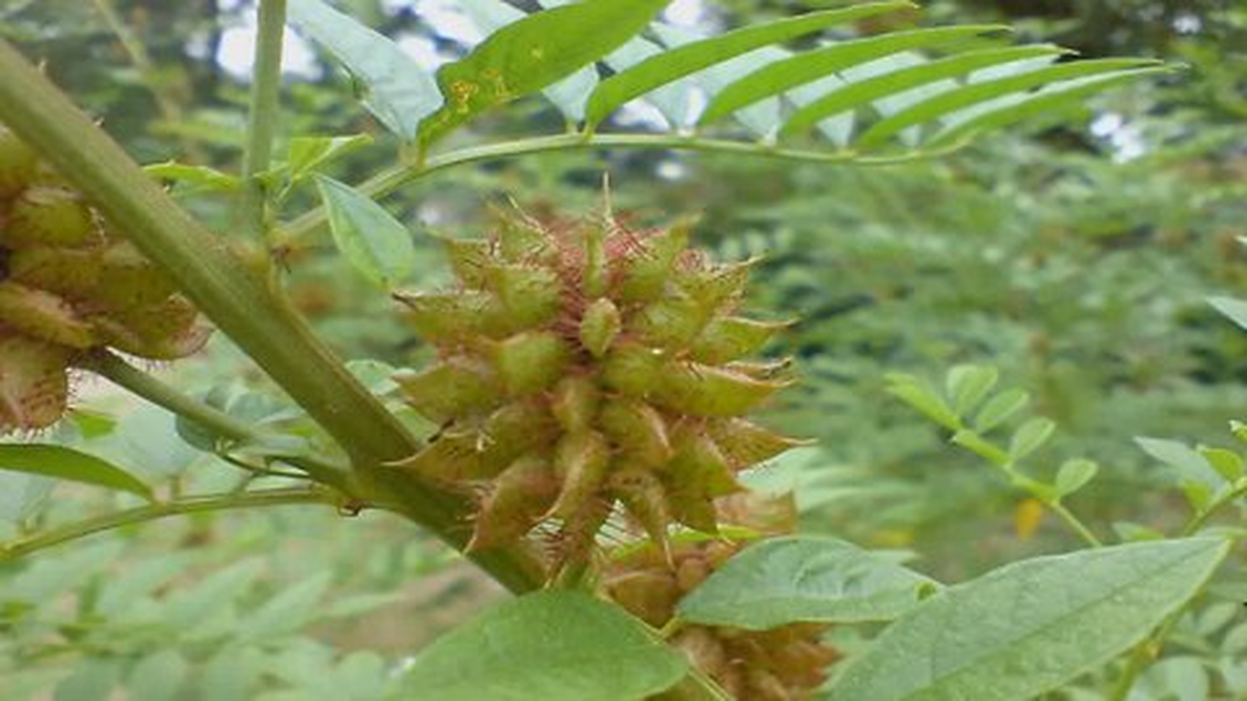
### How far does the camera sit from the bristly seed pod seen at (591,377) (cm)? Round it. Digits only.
27

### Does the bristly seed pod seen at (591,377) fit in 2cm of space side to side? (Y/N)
N.

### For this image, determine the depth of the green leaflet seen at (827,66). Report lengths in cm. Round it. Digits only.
30

